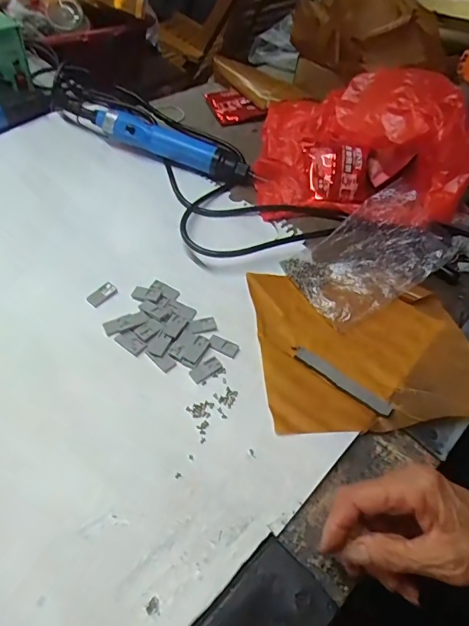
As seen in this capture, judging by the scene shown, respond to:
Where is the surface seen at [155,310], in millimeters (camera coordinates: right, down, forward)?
(-75, -3, 409)

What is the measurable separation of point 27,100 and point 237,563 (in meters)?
0.64

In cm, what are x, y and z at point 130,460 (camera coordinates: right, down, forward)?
(-7.8, 11.0, 32.1)

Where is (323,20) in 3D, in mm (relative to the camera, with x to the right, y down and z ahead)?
(161, -527, 776)

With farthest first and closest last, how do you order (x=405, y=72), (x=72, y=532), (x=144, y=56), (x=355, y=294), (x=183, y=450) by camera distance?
(x=144, y=56)
(x=405, y=72)
(x=355, y=294)
(x=183, y=450)
(x=72, y=532)

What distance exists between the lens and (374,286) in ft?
1.44

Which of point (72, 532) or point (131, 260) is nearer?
point (72, 532)

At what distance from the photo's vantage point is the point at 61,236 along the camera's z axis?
1.518 ft

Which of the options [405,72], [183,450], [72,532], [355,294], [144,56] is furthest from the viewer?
[144,56]

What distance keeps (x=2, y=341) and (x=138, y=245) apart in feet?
0.56

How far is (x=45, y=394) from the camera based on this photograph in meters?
0.35

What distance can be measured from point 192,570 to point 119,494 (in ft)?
0.24

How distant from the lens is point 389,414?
0.36 meters

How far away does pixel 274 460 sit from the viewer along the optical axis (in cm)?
32.7

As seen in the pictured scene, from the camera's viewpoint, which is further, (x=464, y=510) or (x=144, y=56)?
(x=144, y=56)

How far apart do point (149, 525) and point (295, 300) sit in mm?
247

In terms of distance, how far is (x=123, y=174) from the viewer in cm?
55.6

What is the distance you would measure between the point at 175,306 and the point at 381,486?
243 millimetres

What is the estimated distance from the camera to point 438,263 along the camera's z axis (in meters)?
0.44

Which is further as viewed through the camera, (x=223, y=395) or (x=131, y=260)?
(x=131, y=260)

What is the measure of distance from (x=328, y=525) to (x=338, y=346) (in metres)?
0.18

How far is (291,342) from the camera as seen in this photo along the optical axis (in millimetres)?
405

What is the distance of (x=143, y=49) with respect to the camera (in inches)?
40.79
